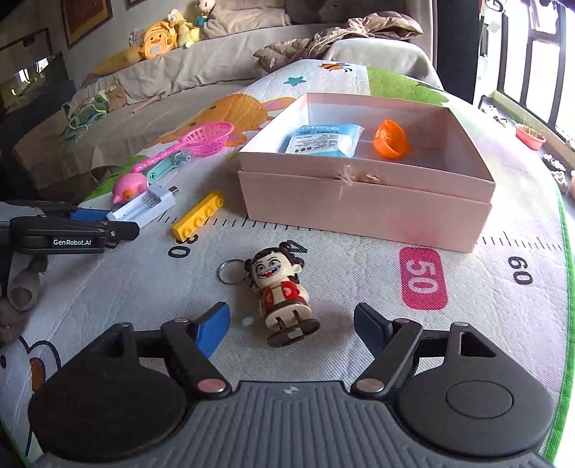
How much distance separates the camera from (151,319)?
0.177m

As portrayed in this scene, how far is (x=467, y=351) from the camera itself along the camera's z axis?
0.242 ft

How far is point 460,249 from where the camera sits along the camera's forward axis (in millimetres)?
188

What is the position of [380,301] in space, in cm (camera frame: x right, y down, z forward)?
(6.1, 3.9, 17.2)

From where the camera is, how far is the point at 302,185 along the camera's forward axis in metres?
0.204

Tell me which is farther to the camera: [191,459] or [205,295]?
[205,295]

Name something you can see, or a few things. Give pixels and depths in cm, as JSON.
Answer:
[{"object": "doll", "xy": [282, 292], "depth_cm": 14.4}, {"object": "blue packet", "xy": [323, 140], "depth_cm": 24.9}, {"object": "box", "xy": [363, 208], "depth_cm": 19.9}, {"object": "mat", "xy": [359, 266], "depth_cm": 19.6}]

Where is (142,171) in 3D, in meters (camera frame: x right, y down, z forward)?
(-0.199, -0.095, 0.311)

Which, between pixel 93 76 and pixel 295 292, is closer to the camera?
pixel 295 292

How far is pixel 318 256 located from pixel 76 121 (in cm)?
176.8

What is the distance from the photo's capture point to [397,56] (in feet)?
1.713

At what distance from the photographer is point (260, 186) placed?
21.7cm

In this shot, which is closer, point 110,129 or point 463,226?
point 463,226

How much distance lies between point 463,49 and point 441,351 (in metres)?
1.301

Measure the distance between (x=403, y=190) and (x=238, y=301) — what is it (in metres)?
0.141

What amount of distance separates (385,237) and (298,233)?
7.3 cm

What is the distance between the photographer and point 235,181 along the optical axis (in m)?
0.301

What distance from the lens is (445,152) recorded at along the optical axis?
11.77 inches
